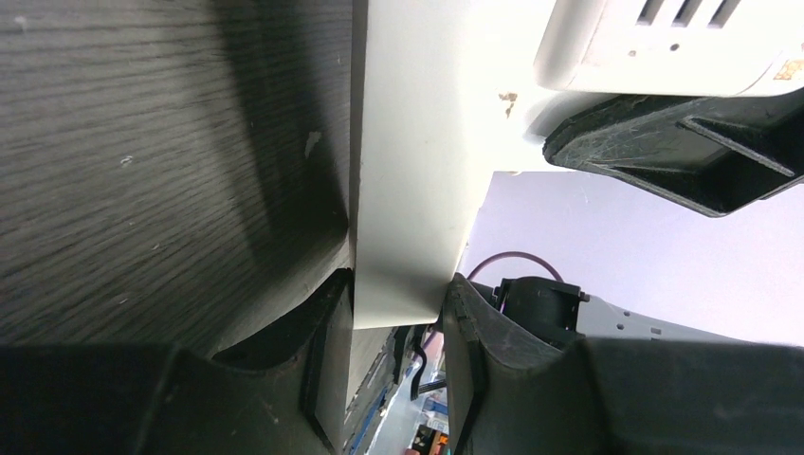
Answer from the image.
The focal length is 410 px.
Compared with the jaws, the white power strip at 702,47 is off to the right.
